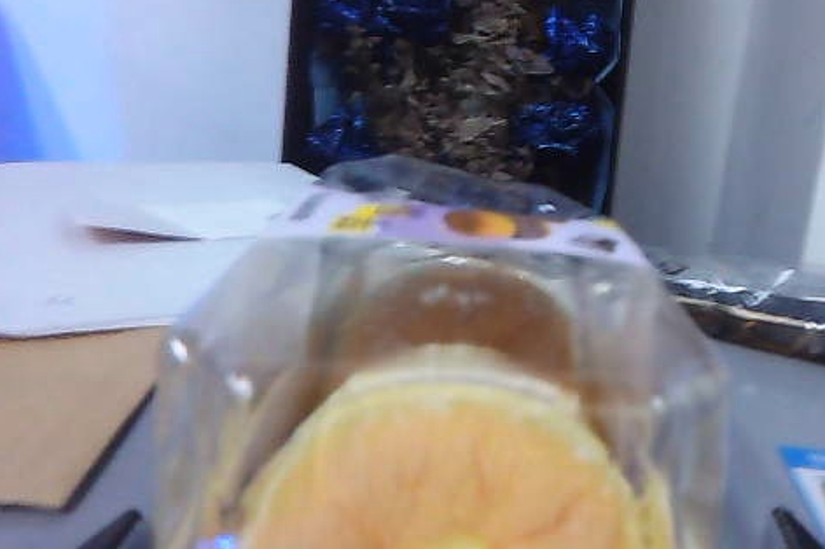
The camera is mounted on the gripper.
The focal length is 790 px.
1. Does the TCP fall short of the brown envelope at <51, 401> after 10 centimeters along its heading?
no
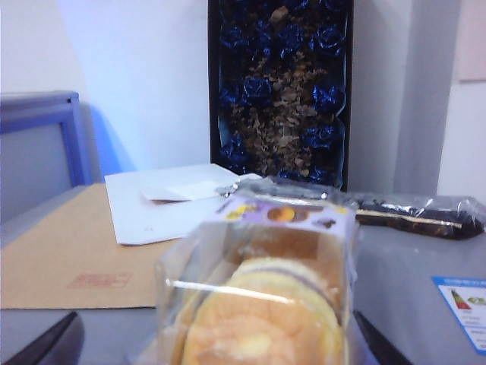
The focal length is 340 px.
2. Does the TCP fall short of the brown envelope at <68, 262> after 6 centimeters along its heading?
yes
